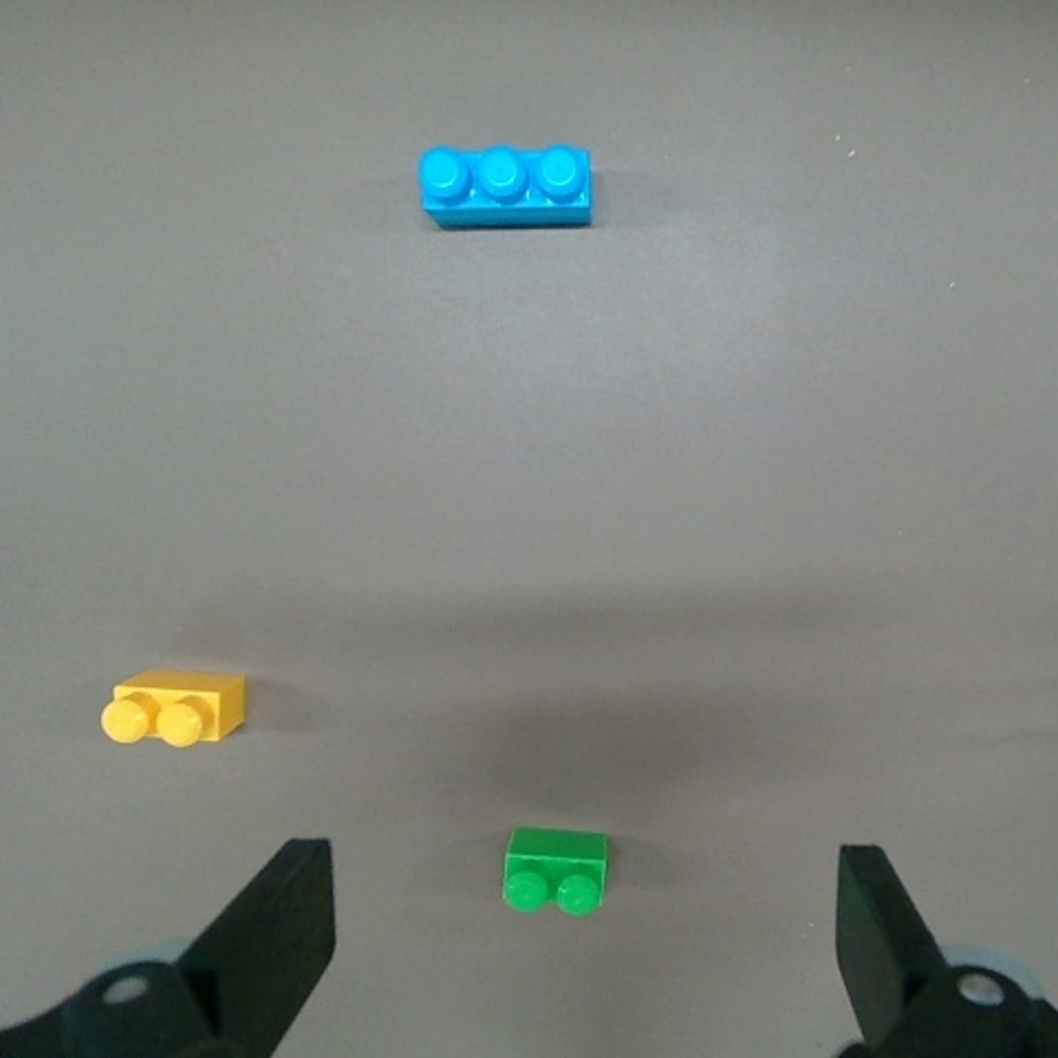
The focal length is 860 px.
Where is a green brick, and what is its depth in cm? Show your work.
Position in the image: (552, 865)
Endpoints: (504, 868), (606, 875)
Size in pixels = √((606 − 504)² + (875 − 868)²) = 102 px
Physical size ≈ 6.3 cm
Distance = focal length × physical size ÷ size in pixels = 860 × 6.3 ÷ 102 = 53.1 cm
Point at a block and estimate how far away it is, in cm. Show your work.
Position in the image: (501, 186)
Endpoints: (422, 187), (589, 187)
Size in pixels = 589 − 422 = 167 px
Physical size ≈ 9.1 cm
Distance = focal length × physical size ÷ size in pixels = 860 × 9.1 ÷ 167 = 46.9 cm
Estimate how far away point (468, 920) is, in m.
0.57
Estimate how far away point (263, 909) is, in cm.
12.4
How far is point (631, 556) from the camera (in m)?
0.54
